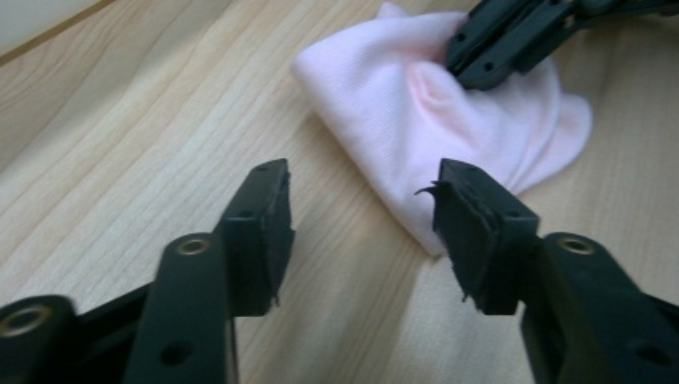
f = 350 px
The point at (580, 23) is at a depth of 115 millimeters.
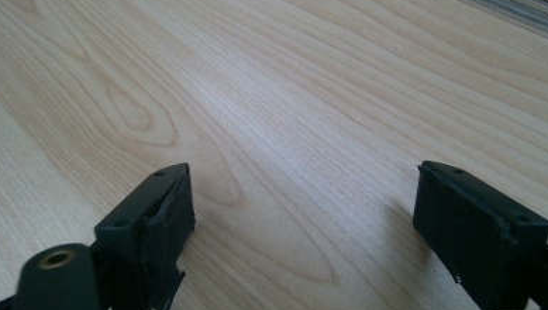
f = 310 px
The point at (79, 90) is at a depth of 133 millimeters.
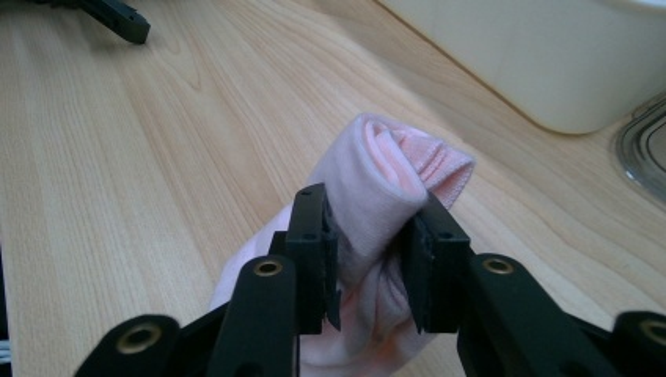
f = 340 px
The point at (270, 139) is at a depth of 198 millimeters.
